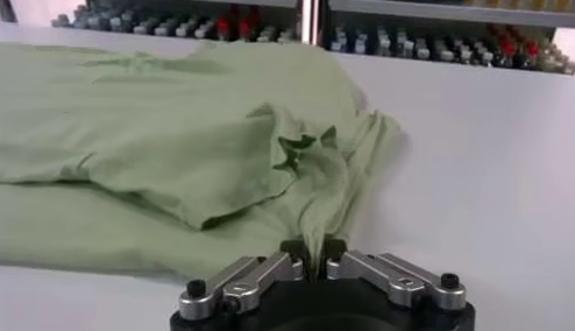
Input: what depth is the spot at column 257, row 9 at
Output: It's roughly 144.2 centimeters from the lens.
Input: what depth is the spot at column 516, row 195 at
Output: It's roughly 30.5 centimeters from the lens.
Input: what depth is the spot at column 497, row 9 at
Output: It's roughly 122.9 centimeters from the lens.
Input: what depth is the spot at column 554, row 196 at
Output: It's roughly 30.4 centimeters from the lens.
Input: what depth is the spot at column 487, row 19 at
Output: It's roughly 124.8 centimeters from the lens.
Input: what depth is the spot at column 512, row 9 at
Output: It's roughly 123.6 centimeters from the lens.
